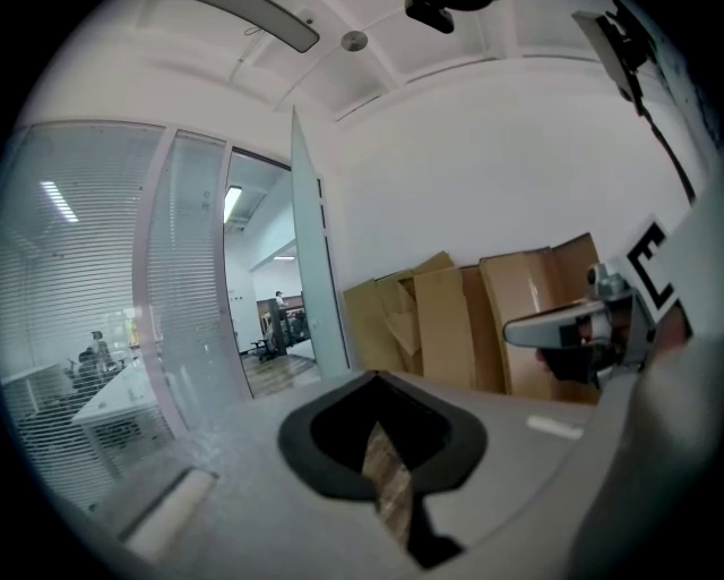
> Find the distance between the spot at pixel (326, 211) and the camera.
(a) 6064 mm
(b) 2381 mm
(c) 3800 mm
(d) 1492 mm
d
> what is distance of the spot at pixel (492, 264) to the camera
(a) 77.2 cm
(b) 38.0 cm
a
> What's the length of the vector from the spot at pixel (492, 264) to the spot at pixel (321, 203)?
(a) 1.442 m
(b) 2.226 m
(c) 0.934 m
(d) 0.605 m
a
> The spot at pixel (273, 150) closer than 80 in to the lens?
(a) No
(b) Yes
b
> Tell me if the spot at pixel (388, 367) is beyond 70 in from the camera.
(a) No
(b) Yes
a
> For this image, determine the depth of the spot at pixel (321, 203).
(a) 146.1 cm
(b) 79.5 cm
a
